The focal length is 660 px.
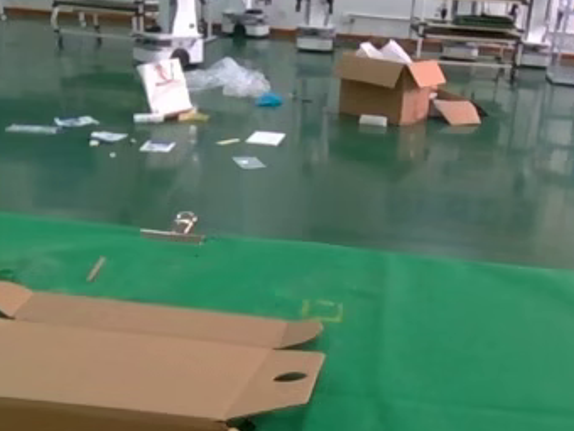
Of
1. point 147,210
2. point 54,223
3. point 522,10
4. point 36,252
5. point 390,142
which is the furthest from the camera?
point 522,10

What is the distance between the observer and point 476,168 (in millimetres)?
3689

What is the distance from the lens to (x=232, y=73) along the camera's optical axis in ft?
16.424

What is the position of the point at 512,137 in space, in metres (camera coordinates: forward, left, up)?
(4.274, -1.493, 0.515)

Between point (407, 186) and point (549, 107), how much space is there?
2281 mm

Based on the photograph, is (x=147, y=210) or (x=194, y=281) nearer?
(x=194, y=281)

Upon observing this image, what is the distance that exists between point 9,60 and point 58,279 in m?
5.286

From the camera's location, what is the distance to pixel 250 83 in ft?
15.921

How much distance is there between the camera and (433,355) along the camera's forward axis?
0.554 m

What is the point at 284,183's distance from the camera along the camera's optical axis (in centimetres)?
331.4

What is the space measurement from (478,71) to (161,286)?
595.0cm

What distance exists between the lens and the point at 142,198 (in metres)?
3.076

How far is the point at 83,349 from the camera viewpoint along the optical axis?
523 mm

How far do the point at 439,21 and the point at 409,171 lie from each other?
10.478 ft

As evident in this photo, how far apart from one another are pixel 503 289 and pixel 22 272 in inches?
18.96

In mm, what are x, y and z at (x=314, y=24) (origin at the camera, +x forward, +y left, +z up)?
(6740, -294, 1910)

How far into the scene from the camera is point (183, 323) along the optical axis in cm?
59.3

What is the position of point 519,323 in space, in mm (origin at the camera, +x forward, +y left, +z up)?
(603, -220, -102)

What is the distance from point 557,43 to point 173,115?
364.9 cm

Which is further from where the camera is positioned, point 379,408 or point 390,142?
point 390,142

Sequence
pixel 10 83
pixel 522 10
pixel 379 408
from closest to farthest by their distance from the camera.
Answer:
pixel 379 408
pixel 10 83
pixel 522 10

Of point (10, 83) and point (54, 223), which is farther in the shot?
point (10, 83)

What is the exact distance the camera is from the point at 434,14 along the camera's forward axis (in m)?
6.402
